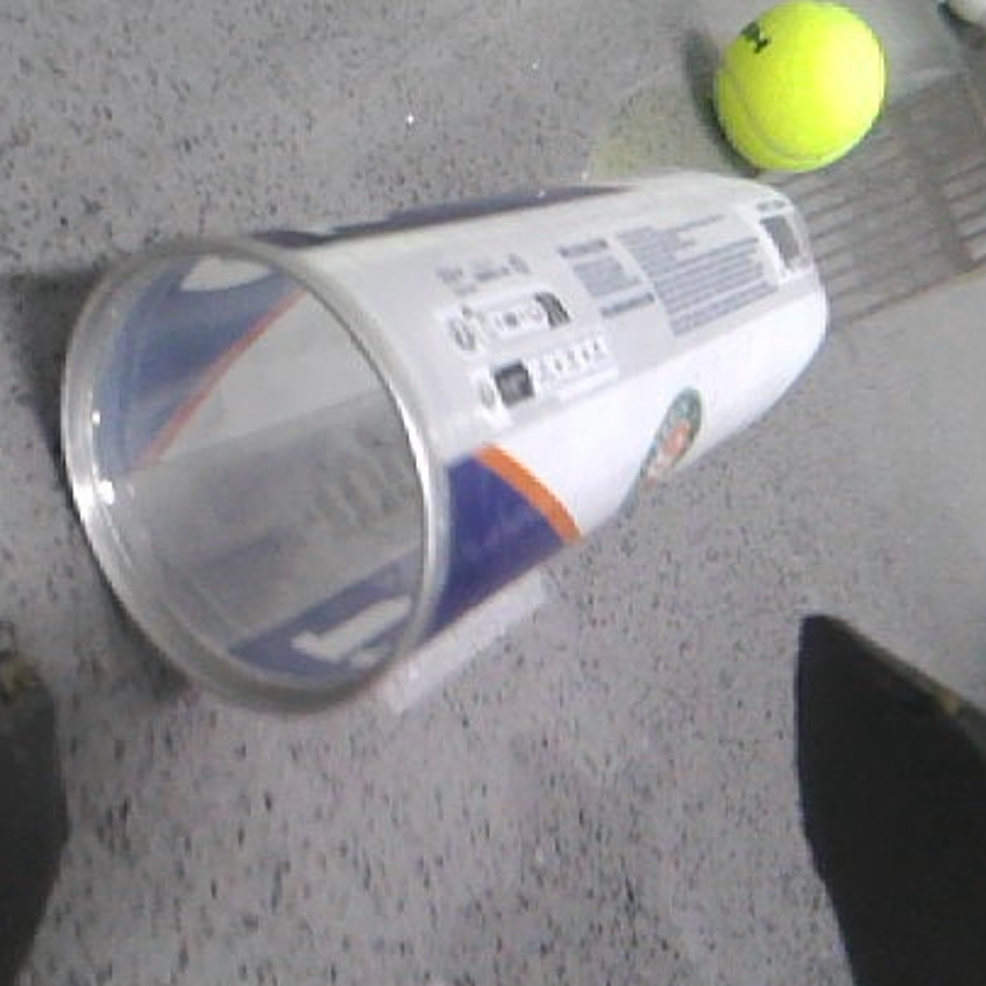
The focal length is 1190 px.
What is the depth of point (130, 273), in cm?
18.8
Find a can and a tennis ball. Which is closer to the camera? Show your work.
Can: pixel (259, 524), depth ~ 23.2 cm
Tennis ball: pixel (799, 81), depth ~ 46.4 cm
Compare the depths: 23.2 < 46.4
Closer: can
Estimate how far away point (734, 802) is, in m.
0.335
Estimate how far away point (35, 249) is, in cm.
21.8
